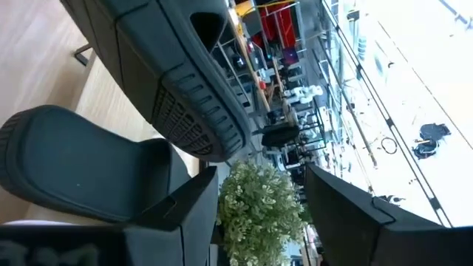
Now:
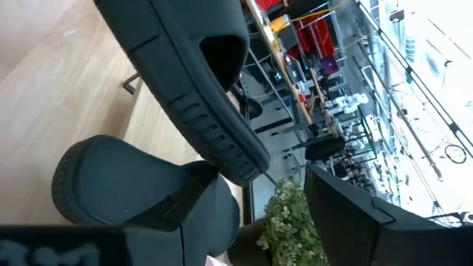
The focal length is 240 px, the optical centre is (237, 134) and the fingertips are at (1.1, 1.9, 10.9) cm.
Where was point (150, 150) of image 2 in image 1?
[104, 125]
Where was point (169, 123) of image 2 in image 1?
[126, 100]
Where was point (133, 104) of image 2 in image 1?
[86, 77]
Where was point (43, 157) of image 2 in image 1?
out of view
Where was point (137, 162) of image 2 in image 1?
[92, 136]
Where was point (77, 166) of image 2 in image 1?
[22, 136]
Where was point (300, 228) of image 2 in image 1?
[251, 206]
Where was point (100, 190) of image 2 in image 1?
[49, 162]
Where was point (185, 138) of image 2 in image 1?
[147, 114]
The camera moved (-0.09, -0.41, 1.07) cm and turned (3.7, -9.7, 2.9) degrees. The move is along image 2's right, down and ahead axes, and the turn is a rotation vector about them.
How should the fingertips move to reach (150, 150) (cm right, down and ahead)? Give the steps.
Same point in image 1: (104, 125)
Lens distortion: small
With the camera's turn undone = (104, 125) rotated by (-3.7, 9.7, -2.9) degrees = (153, 146)
Parallax in y = 146 − 150 = -4 px, too small to triangulate
Depth by eye ≈ 27.9 cm
Right of the camera = (x − centre x) × depth / focal length = (150 − 237) × 27.9 / 240 = -10.1 cm
Down from the camera = (y − centre y) × depth / focal length = (150 − 134) × 27.9 / 240 = 1.9 cm
Offset = (right, down, depth) − fingertips = (-10.1, 1.9, 27.9) − (1.1, 1.9, 10.9) = (-11.2, 0.0, 17.0) cm
Is that point where the fingertips would close? no
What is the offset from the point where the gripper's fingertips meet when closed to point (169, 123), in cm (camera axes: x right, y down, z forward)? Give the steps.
Same point in image 1: (126, 100)
Lens distortion: small
With the camera's turn undone = (126, 100) rotated by (-3.7, 9.7, -2.9) degrees = (172, 122)
Parallax in x = 172 − 169 = 3 px, too small to triangulate
Depth by eye ≈ 32.6 cm
Right of the camera = (x − centre x) × depth / focal length = (169 − 237) × 32.6 / 240 = -9.2 cm
Down from the camera = (y − centre y) × depth / focal length = (123 − 134) × 32.6 / 240 = -1.5 cm
Offset = (right, down, depth) − fingertips = (-9.2, -1.5, 32.6) − (1.1, 1.9, 10.9) = (-10.3, -3.4, 21.7) cm
Is that point where the fingertips would close? no
